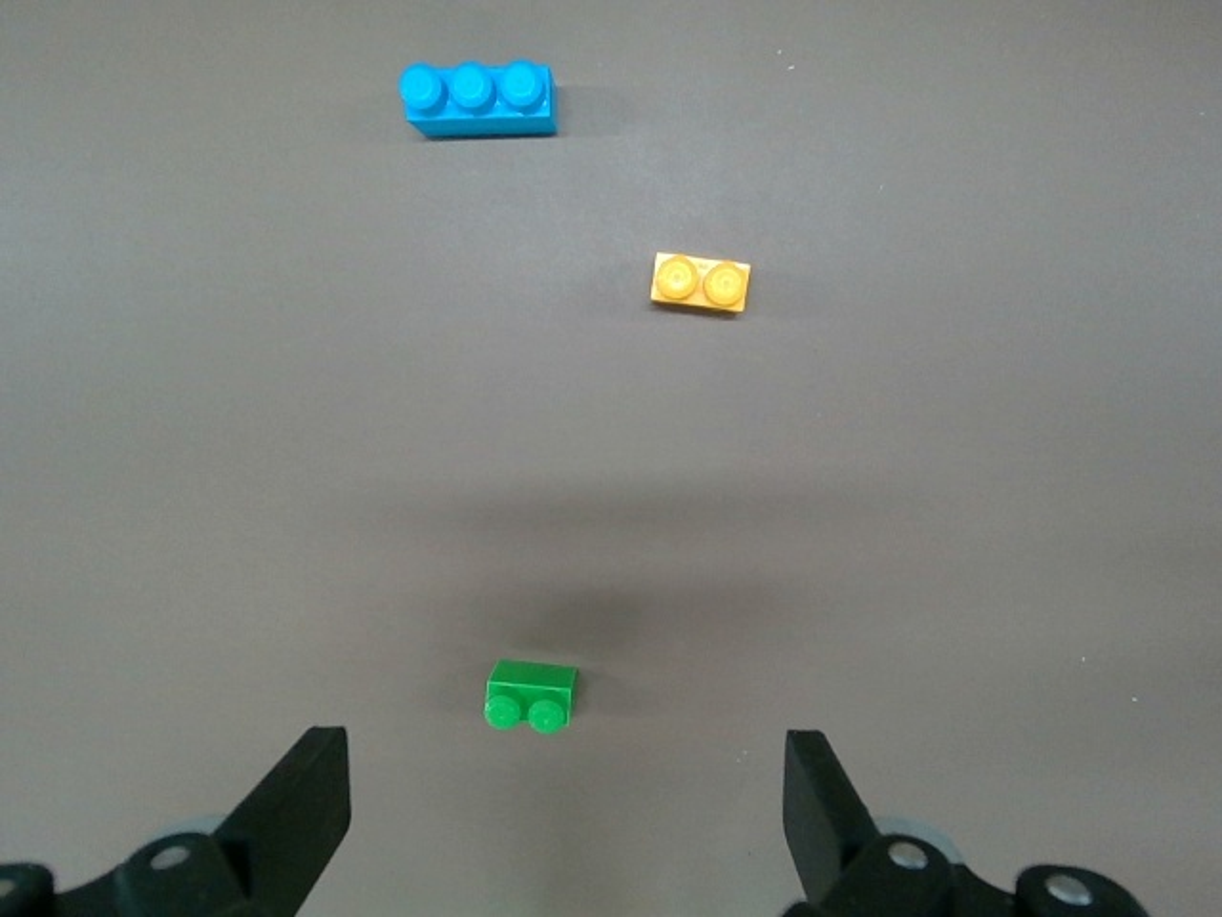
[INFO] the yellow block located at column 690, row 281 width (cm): 3.4
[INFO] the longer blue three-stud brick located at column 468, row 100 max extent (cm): 9.5
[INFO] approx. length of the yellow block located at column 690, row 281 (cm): 5.9
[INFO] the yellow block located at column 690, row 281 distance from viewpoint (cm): 47.4
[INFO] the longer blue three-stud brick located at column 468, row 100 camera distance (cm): 46.2
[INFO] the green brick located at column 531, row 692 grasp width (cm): 6.3
